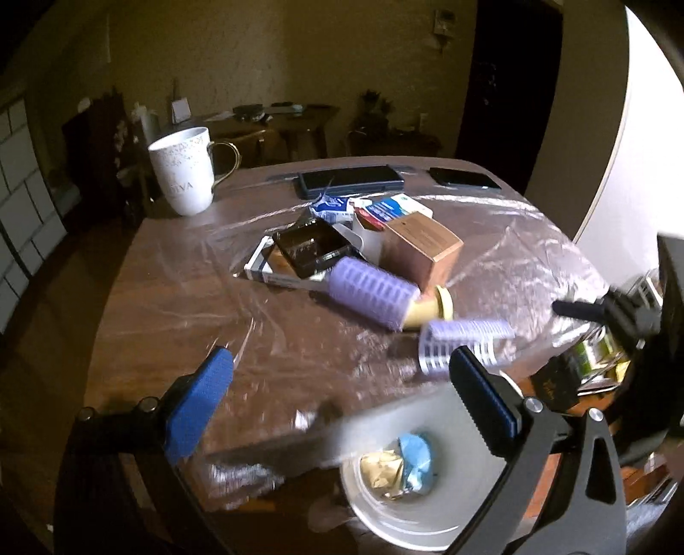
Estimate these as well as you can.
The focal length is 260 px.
In camera coordinates, point column 479, row 351 has a depth of 164 mm.
From where the picture was taken, point column 186, row 307 is about 215 mm away.
The camera sees point column 224, row 124 at a depth of 1264 mm.
Going straight from point column 224, row 124 to point column 205, row 91 covers 636 mm.
The distance between the lens and point column 205, row 91 is 1434 mm.
Relative to the camera, point column 241, row 436 sits at a depth of 142 mm.
